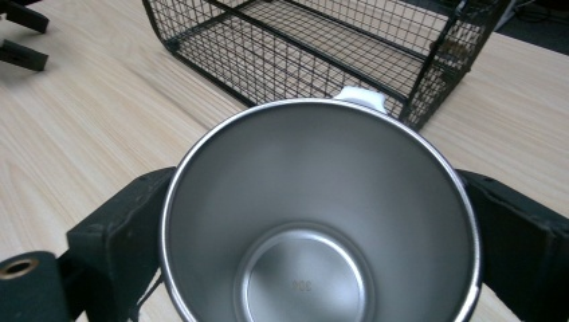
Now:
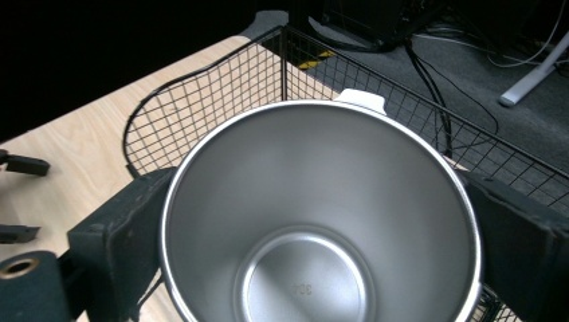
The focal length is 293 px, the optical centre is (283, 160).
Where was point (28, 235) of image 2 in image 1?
[38, 60]
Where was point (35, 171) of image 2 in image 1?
[34, 24]
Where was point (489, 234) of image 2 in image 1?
on the gripper
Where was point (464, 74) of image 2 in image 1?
hidden
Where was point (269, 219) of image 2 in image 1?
moved
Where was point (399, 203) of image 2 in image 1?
moved
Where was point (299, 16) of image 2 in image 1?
out of view
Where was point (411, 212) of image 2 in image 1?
moved
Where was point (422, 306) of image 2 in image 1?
on the gripper
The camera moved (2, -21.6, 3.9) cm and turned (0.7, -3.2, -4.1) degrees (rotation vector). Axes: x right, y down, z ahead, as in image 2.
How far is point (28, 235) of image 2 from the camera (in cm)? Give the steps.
Same point in image 1: (38, 60)
Lens distortion: small
With the camera's turn undone = (38, 60) rotated by (-0.7, 3.2, 4.1) degrees = (73, 52)
Shift in y = 52 - 235 = -183 px
Pixels from centre = 52 - 160 = -108 px
Depth = (focal length × move down - pixels from centre × move ahead) / shift = (293 × (-21.6) - (-108) × 3.9) / (-183) = (-6328.8 - (-421.2)) / (-183) = -5907.6 / (-183) = 32.3 cm
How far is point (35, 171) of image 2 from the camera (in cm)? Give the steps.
Same point in image 1: (34, 24)
Lens distortion: small
With the camera's turn undone = (34, 24) rotated by (-0.7, 3.2, 4.1) degrees = (72, 18)
Shift in y = 18 - 171 = -153 px
Pixels from centre = 18 - 160 = -142 px
Depth = (focal length × move down - pixels from centre × move ahead) / shift = (293 × (-21.6) - (-142) × 3.9) / (-153) = (-6328.8 - (-553.8)) / (-153) = -5775 / (-153) = 37.7 cm
